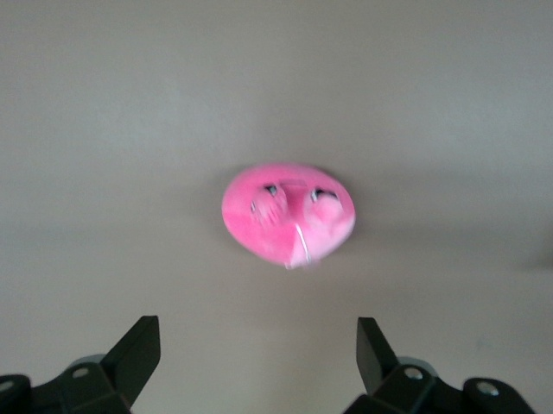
How much distance separates the camera from the spot at pixel [237, 381]? No need to be exact.
63 centimetres
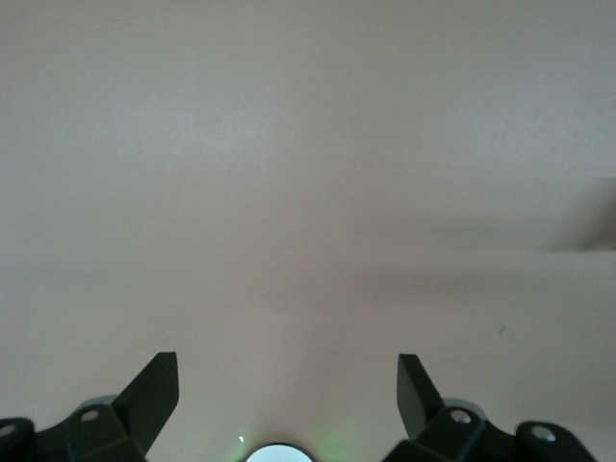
How much distance separates the camera from the spot at pixel [457, 146]? No need to be exact.
60 centimetres
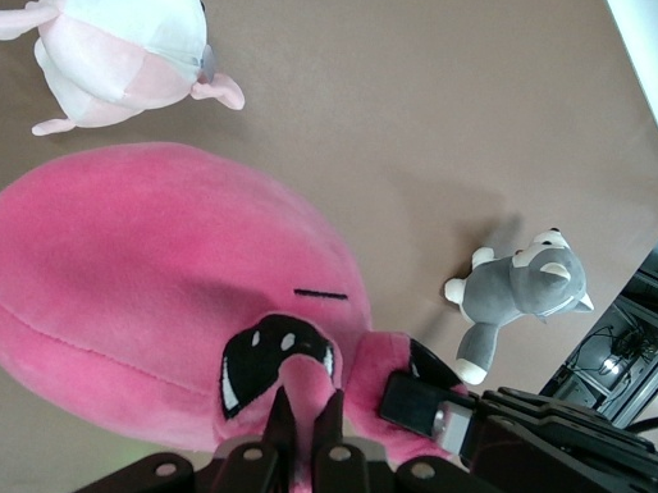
How much distance separates the camera from the spot at pixel [3, 266]? No need to be exact.
20 centimetres
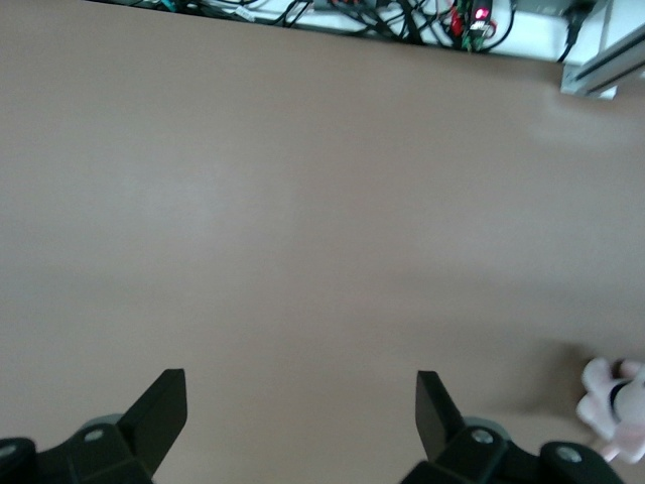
How much distance separates the camera from the spot at pixel [525, 89]? No need to be exact.
58 centimetres
